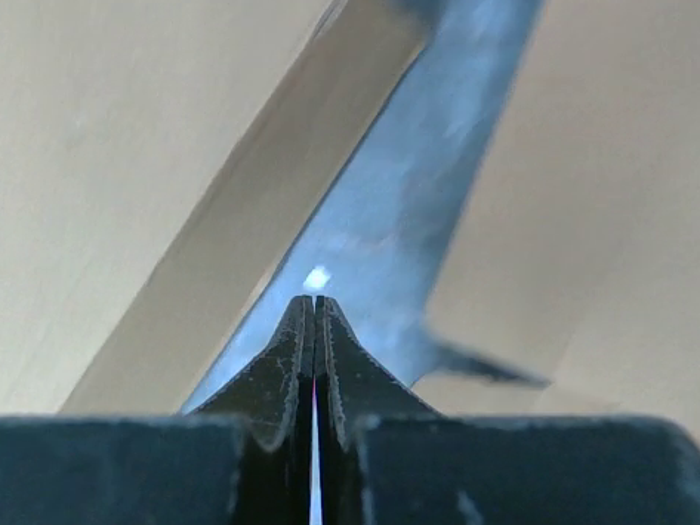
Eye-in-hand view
Input: am i right that the spot at 688,224 is further from camera than the spot at 335,404
Output: Yes.
Input: what is distance of the spot at 526,87 to the camera
Reply in plain English.
Output: 173 mm.
Input: depth of the spot at 497,77
Reply in plain English.
Output: It's about 183 mm away.
